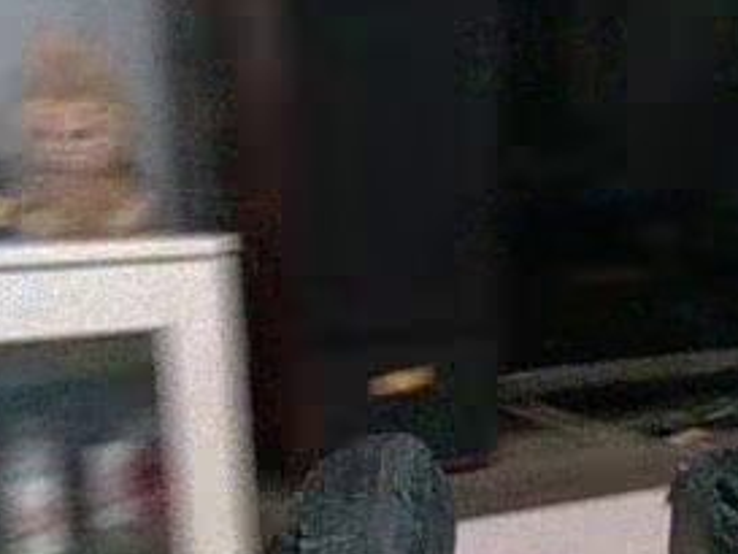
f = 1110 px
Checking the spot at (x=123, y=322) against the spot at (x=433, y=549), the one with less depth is the spot at (x=433, y=549).
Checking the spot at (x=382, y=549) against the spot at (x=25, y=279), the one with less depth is the spot at (x=382, y=549).
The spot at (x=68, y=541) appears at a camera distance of 106.8 centimeters.
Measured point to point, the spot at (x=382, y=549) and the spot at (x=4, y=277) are 98.1 centimeters apart.
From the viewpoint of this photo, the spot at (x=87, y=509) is 107.3 centimeters away.
